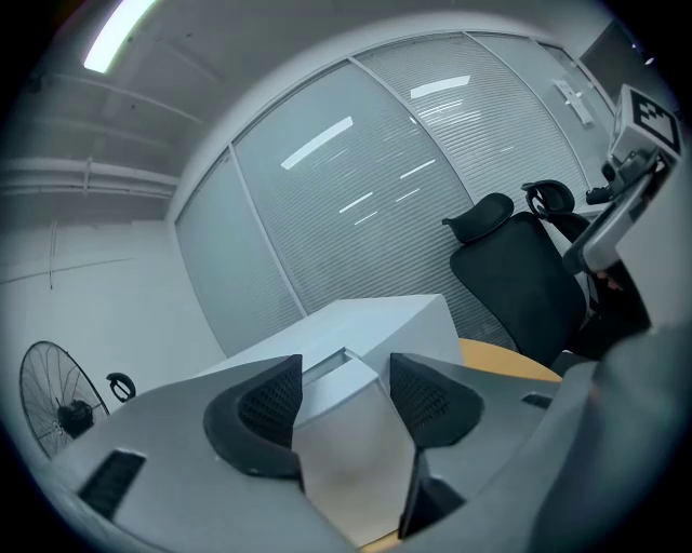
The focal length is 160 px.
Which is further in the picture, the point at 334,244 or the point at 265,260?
the point at 265,260

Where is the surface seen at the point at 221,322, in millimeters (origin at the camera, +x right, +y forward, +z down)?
(-1091, 1181, 410)

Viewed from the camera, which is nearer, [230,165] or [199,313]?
[230,165]

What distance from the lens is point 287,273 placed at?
94.8cm

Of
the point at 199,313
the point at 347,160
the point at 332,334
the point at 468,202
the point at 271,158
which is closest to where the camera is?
the point at 332,334

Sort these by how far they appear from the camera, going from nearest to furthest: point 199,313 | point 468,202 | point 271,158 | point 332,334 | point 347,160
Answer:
point 332,334, point 468,202, point 347,160, point 271,158, point 199,313

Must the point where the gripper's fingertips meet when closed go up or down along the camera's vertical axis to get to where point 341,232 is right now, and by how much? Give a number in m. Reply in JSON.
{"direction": "up", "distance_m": 0.276}

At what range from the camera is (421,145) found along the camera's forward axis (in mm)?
673

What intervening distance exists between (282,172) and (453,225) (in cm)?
96.7

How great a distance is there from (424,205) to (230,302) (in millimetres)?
1451

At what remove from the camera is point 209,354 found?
114.1 centimetres

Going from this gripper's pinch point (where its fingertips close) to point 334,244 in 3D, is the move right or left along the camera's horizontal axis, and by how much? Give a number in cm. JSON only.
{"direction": "left", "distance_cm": 7.6}

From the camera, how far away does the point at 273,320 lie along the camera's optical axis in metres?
1.020

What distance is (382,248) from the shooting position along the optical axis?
0.802 metres

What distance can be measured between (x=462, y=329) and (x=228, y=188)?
1786 mm

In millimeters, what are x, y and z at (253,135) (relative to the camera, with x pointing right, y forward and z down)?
(-688, 882, -1026)

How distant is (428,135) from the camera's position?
649mm

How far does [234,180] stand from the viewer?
95.9 cm

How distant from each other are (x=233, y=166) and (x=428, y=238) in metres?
1.424

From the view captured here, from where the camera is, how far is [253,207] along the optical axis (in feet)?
3.052

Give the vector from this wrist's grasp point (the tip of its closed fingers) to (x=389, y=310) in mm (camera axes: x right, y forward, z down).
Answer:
(34, 49, -18)

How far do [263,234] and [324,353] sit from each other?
3.285 ft

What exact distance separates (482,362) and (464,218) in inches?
21.05

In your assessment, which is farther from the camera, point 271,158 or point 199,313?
point 199,313

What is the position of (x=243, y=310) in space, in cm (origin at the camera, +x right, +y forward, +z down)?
(-76.6, 108.1, 26.3)

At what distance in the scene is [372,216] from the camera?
2.594 feet

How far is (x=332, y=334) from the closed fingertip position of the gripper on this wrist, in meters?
0.066
